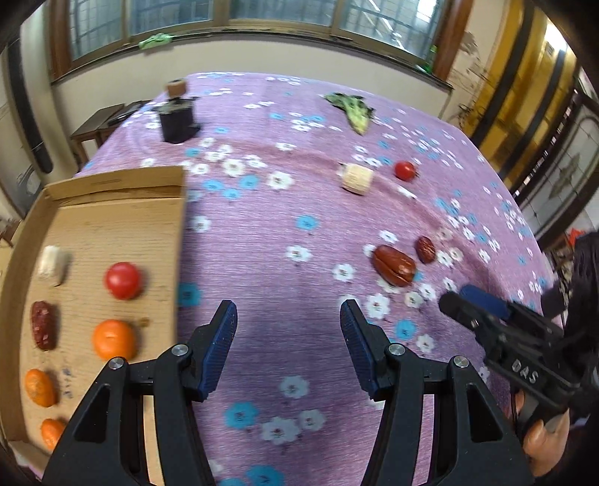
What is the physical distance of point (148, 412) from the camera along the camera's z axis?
109 millimetres

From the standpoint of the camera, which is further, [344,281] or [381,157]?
[381,157]

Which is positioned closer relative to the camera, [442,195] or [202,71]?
[442,195]

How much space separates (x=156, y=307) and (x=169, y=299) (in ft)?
0.043

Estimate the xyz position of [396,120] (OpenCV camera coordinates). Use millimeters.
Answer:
(258, -297, 450)

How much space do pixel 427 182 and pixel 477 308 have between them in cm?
25.6

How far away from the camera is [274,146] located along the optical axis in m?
0.274

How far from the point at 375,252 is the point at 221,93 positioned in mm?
458

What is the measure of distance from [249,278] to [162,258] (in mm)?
80

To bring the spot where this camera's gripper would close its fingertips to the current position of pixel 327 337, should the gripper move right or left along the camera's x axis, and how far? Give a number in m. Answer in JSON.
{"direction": "right", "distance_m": 0.030}

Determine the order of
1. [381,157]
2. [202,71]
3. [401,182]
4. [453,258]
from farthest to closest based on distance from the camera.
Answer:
[202,71] → [381,157] → [401,182] → [453,258]

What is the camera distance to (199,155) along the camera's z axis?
0.838 feet

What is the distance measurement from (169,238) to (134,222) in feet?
0.157

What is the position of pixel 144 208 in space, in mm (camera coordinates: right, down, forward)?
(-150, -38, 206)

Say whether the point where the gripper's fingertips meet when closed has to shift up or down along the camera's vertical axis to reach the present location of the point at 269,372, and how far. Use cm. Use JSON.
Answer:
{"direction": "down", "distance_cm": 5.6}

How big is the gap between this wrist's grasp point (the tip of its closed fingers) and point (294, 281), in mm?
61

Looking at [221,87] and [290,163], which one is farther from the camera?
[221,87]

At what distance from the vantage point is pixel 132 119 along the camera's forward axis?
30.6 centimetres

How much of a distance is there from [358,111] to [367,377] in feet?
1.470

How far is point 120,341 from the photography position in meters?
0.115

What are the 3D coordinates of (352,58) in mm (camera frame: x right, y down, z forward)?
(338, -988, 892)

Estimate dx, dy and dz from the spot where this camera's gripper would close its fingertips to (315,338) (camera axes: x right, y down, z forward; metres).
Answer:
(0.021, 0.036, 0.035)

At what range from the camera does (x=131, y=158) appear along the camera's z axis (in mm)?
243

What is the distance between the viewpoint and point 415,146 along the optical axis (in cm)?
38.4

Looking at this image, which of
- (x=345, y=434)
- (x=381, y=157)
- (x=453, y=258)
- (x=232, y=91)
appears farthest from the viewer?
(x=232, y=91)

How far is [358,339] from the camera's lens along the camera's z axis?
0.085 meters

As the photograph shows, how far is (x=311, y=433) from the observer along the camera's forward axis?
12.2 centimetres
